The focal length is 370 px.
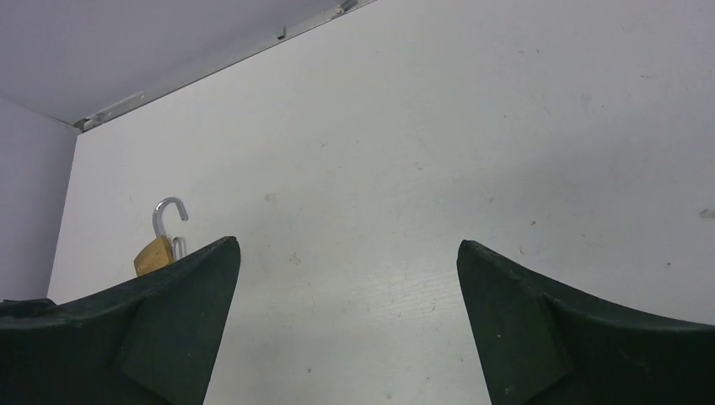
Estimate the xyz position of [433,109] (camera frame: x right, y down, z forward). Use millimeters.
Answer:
(94, -110, 435)

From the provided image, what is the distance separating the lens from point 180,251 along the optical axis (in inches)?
21.15

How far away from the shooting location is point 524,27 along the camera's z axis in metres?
0.418

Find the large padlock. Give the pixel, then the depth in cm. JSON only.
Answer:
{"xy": [156, 249], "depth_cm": 53.6}

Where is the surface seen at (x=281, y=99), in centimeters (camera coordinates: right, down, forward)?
(-10.9, -15.2, 54.3)

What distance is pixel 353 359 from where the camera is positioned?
38.6cm

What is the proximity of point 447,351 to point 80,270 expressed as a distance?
2.041 feet

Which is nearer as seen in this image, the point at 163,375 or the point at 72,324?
the point at 72,324

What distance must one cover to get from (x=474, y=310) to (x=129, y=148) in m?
0.718

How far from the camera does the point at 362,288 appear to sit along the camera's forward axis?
1.330 feet

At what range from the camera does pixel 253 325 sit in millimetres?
449

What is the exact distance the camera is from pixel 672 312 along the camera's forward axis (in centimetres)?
29.1

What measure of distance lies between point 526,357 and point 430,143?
352 millimetres

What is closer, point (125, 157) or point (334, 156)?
point (334, 156)

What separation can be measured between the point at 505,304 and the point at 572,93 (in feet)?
1.166

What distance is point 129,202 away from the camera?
2.033ft

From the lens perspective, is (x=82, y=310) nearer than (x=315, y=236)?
Yes

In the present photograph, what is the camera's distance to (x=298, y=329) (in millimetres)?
422
